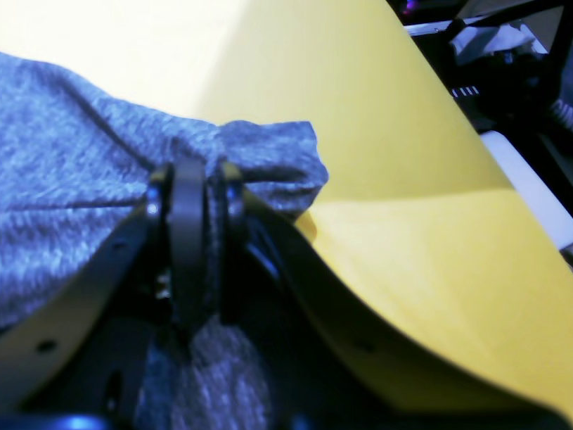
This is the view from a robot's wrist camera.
Query: How far are point (353,316) and point (505,190) from each other, in cm? Just the number.
Result: 18.4
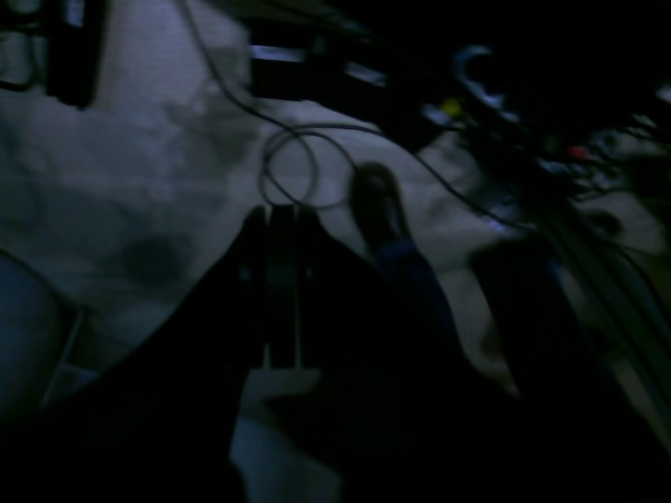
Query: How far are point (133,79) and point (190,51) from each other, in cm? Just the number.
Result: 10.4
